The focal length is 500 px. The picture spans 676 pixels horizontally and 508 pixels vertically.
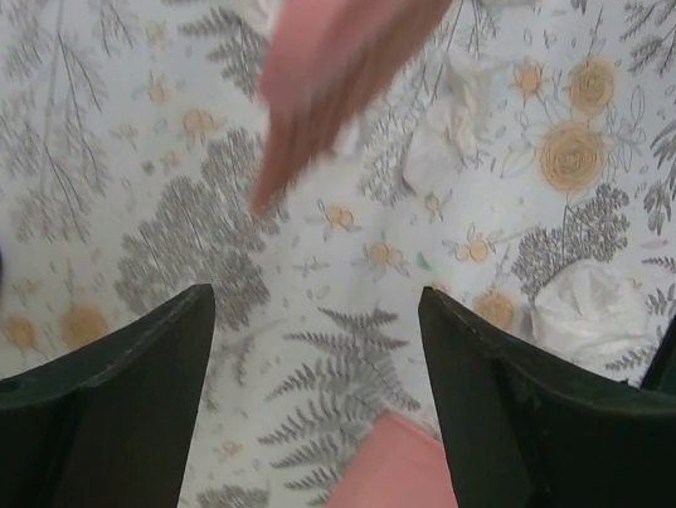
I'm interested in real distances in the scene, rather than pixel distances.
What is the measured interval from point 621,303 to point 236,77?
26.4 cm

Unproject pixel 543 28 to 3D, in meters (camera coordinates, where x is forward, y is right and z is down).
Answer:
(0.279, 0.117, -0.128)

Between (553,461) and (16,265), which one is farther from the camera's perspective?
(16,265)

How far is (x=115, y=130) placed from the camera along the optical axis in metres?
0.269

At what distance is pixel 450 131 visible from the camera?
0.278 m

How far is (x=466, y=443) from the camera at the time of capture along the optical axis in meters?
0.107

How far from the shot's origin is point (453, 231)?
0.299 meters

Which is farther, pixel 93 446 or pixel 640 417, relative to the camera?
pixel 93 446

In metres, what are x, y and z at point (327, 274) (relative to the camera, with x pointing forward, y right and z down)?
(0.298, -0.006, 0.012)

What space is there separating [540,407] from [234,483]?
29.7 cm

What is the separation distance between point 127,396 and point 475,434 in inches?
2.66

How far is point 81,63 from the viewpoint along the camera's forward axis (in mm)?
260

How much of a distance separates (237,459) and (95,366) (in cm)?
25.9

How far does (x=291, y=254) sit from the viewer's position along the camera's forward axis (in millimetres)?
293

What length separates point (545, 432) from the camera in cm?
7.0

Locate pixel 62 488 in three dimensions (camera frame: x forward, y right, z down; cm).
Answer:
(6.6, -3.7, 3.2)

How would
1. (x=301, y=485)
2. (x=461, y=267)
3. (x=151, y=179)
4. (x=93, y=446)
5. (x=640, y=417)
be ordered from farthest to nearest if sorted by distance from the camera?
1. (x=301, y=485)
2. (x=461, y=267)
3. (x=151, y=179)
4. (x=93, y=446)
5. (x=640, y=417)

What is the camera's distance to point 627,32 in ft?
0.930

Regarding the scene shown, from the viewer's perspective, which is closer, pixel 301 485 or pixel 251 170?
pixel 251 170

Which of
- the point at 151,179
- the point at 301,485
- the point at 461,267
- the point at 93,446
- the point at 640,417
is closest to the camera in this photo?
the point at 640,417

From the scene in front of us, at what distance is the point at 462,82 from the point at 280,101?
20.7cm

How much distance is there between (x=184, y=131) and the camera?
273mm

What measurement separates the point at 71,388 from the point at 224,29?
0.240m
